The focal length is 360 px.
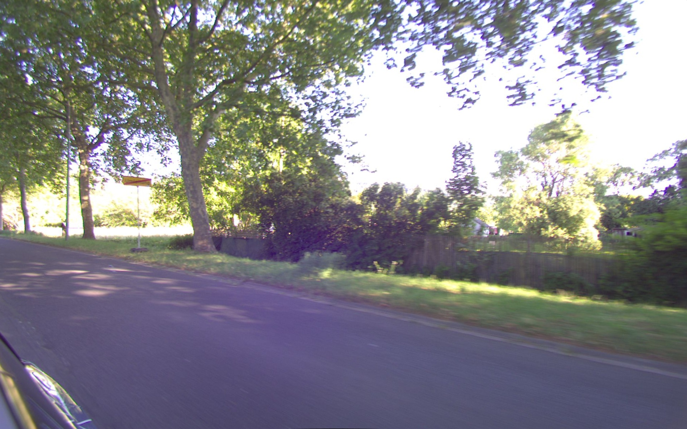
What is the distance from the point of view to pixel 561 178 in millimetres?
37784

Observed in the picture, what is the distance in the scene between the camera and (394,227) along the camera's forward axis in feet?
48.8

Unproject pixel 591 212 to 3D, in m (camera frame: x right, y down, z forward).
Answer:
(23.56, -0.07, 33.23)

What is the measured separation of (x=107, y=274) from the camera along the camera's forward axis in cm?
929

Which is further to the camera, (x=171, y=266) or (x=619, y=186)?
(x=619, y=186)

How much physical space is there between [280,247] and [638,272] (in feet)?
45.3

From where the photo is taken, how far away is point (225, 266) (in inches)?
374

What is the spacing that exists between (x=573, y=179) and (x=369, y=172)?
32.9 m

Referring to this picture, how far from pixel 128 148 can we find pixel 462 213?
21767 mm

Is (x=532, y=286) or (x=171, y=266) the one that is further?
(x=532, y=286)

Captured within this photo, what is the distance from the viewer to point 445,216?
1412 cm

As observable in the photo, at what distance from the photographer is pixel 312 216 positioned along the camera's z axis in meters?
17.0

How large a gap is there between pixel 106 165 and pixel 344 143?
21.6 meters

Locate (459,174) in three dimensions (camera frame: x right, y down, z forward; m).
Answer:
(4.96, -1.51, 14.57)

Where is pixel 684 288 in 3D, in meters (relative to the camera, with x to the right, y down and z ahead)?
(8.96, 1.89, 9.23)

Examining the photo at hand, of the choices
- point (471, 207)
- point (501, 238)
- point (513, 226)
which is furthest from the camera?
point (513, 226)

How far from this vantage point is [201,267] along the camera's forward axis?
381 inches

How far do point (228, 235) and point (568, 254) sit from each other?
20.1 metres

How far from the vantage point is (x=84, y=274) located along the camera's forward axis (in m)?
9.41

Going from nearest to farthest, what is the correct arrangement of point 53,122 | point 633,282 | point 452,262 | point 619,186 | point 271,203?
1. point 633,282
2. point 452,262
3. point 271,203
4. point 53,122
5. point 619,186

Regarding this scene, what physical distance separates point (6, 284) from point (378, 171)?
33.8 ft

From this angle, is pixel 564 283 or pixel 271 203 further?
pixel 271 203

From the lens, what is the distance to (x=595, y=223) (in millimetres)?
34540
